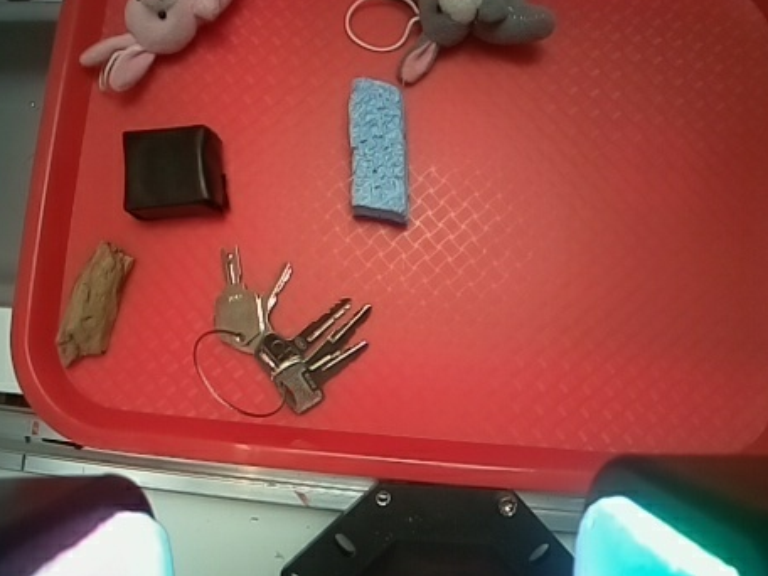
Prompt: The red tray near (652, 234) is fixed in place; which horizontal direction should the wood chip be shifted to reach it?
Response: right

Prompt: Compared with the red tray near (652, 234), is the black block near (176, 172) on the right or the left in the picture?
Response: left

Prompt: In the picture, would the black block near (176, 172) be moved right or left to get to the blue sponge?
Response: right

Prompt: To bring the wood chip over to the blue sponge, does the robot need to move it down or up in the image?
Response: up

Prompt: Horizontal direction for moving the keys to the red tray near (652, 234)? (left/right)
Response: right

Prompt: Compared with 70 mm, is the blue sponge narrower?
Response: Yes

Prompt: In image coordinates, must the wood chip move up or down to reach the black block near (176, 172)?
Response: up

